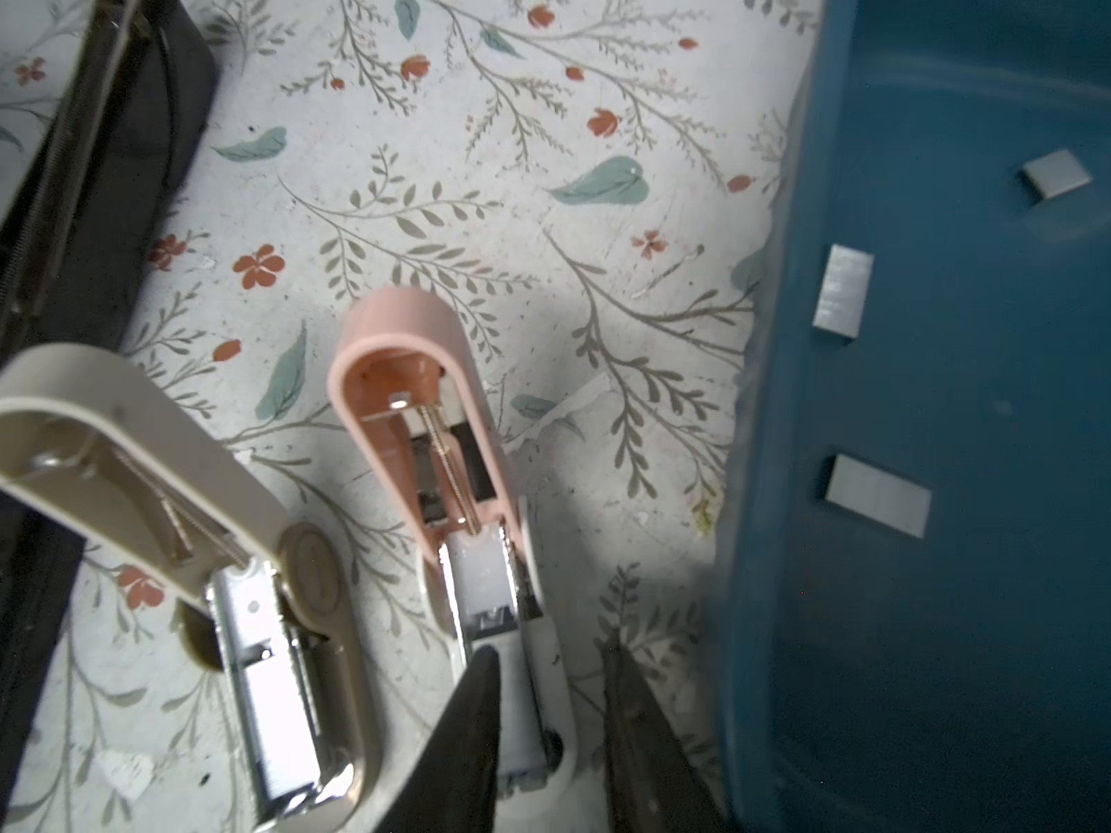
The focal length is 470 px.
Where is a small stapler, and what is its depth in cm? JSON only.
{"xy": [74, 435], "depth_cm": 7.9}
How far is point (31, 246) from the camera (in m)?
0.136
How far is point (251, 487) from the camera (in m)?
0.108
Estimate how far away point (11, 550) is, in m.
0.126
